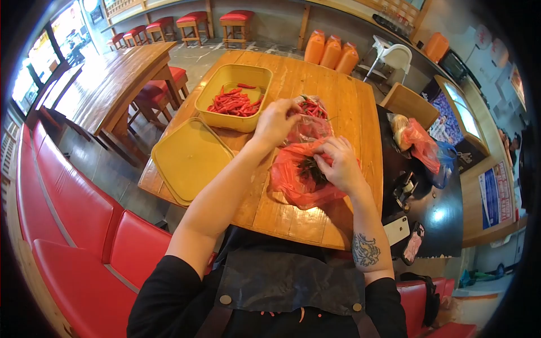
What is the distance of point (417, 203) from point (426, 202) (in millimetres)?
65

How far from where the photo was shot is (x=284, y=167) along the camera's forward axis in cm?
36.3

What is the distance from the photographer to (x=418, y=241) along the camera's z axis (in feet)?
1.259

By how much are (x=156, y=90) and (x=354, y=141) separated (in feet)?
3.790

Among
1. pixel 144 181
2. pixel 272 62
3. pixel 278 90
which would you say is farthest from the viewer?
pixel 272 62

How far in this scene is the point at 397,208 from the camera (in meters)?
0.438

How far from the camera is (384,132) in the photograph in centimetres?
61.1

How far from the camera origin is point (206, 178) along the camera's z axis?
14.07 inches

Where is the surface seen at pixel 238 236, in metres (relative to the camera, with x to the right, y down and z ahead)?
(-0.103, 0.233, 0.567)

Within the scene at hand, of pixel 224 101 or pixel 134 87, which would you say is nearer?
pixel 224 101

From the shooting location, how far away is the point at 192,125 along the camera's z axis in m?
0.408

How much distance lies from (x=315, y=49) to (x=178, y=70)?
1420 mm

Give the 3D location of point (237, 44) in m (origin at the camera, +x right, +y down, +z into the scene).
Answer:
(-0.387, -1.559, 1.736)

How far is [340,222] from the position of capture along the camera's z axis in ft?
1.130

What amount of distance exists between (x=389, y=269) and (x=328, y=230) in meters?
0.170

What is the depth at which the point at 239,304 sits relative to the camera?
17.4cm

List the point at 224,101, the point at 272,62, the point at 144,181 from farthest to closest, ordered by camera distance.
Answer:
the point at 272,62
the point at 224,101
the point at 144,181

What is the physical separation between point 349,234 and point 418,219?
0.348 metres

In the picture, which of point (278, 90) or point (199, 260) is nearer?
point (199, 260)

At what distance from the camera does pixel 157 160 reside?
363 mm

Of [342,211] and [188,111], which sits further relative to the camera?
[188,111]

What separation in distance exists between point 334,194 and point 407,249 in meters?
0.363

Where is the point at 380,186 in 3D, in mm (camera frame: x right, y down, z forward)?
(292, 43, 385)
